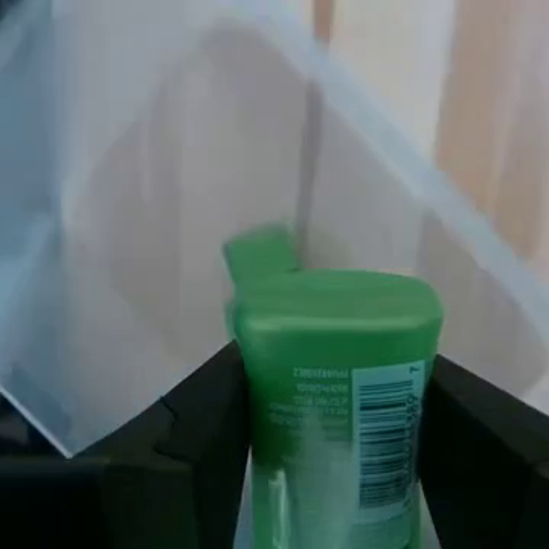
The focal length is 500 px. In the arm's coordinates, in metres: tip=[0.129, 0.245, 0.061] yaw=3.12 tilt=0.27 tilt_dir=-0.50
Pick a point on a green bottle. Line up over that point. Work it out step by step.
Green bottle: pixel (336, 380)
Where the gripper would land: (328, 360)
Offset right in the picture ≈ 0.005 m
Offset up in the picture ≈ 0.009 m (measured in the arm's xy plane; from this camera angle, the point appears below the landing spot)
Picture right, in the arm's axes = (cos(yaw), sin(yaw)) = (cos(3.12), sin(3.12)) = (-1.000, 0.022)
Picture up, in the arm's axes = (-sin(yaw), cos(yaw)) = (-0.022, -1.000)
Move = offset right · picture right + offset up · picture up = 0.005 · (-1.000, 0.022) + 0.009 · (-0.022, -1.000) = (-0.005, -0.009) m
Goal = tip + move = (0.129, 0.245) + (-0.005, -0.009) = (0.124, 0.236) m
Length of the move = √((-0.005)² + (-0.009)²) = 0.010 m
Lined up already (within 0.02 m)? 0.010 < 0.02, so yes
